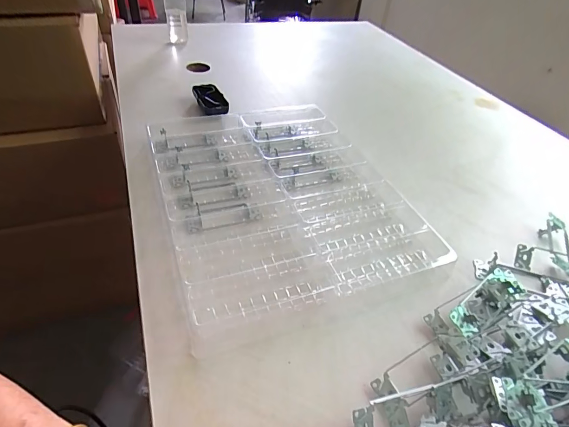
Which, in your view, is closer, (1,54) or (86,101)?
(1,54)

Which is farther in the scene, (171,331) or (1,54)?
(1,54)

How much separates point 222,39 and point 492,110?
72.3cm

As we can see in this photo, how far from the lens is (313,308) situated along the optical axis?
16.28 inches

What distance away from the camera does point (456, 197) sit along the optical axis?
0.58 meters

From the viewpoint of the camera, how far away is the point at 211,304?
40.4 cm

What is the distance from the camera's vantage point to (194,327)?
15.05 inches

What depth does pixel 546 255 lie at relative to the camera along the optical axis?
0.48 m

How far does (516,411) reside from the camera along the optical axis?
0.31 meters

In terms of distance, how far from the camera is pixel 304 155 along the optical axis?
0.60m

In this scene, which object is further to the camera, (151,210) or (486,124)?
(486,124)

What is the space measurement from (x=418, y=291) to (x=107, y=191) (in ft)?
2.44

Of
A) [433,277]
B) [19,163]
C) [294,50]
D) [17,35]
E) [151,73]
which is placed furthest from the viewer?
[294,50]

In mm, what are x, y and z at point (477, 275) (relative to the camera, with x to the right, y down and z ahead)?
(252, 81, 464)

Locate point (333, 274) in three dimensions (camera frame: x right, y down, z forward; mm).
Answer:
(61, 77, 446)

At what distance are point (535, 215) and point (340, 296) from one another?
36.1cm

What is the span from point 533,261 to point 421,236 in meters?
0.15

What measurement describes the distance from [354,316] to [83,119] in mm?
706

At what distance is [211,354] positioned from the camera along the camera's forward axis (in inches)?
14.30

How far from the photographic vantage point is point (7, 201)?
0.80 metres

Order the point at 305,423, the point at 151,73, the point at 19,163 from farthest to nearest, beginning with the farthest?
the point at 151,73, the point at 19,163, the point at 305,423

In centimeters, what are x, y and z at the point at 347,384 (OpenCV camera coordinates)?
(6.3, 17.0, 35.5)

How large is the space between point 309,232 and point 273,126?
0.867 ft
